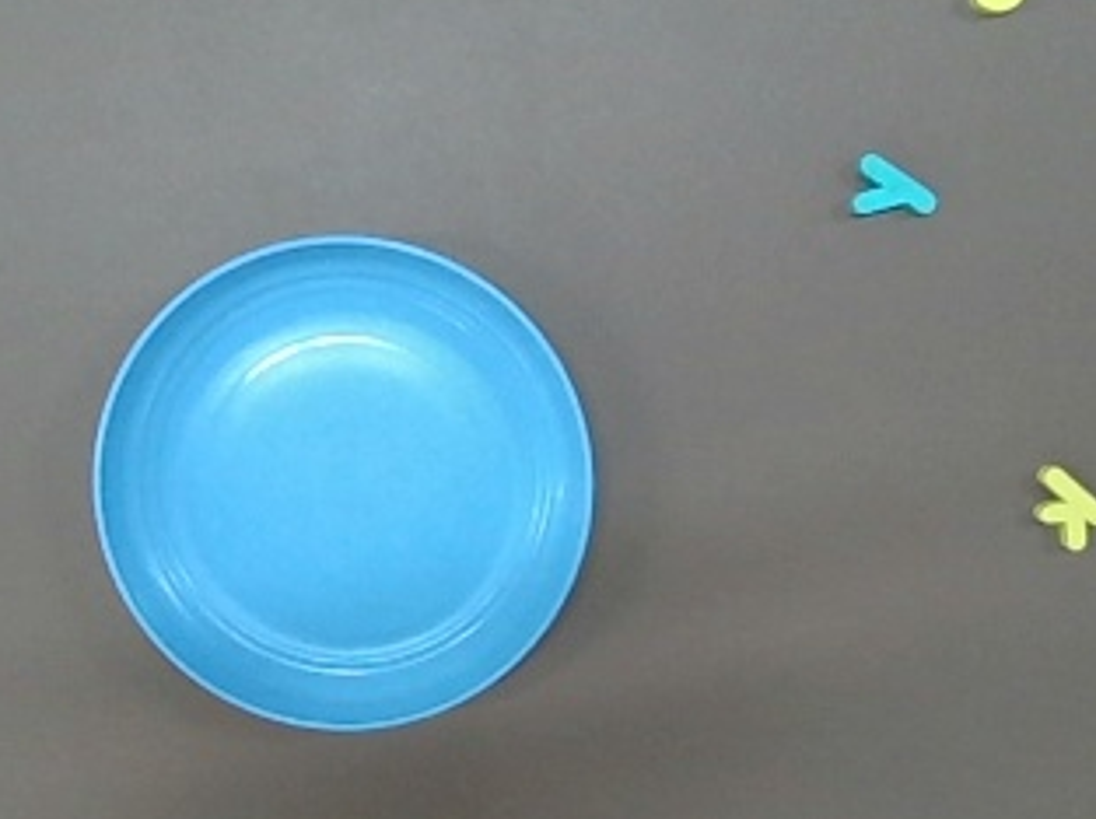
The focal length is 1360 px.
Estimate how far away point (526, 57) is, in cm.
53.7
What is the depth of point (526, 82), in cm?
53.8
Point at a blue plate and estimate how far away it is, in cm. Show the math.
Position in the image: (344, 477)
Edges: (96, 484), (590, 484)
Span in the image = 590 − 96 = 494 px
Actual span ≈ 19.5 cm
Distance from the camera = focal length × actual span / span in the image = 1360 × 19.5 / 494 = 53.7 cm
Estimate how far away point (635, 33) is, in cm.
53.5
